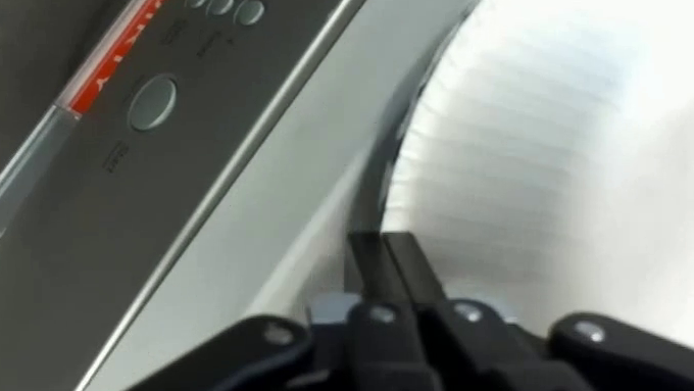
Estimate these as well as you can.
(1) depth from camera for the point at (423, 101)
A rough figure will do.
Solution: about 17 cm
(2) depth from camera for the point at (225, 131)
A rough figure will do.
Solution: about 22 cm
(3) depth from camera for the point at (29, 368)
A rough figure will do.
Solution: about 22 cm
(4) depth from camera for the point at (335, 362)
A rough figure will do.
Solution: about 12 cm
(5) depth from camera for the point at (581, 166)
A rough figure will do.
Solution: about 18 cm
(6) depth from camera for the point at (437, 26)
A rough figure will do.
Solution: about 19 cm
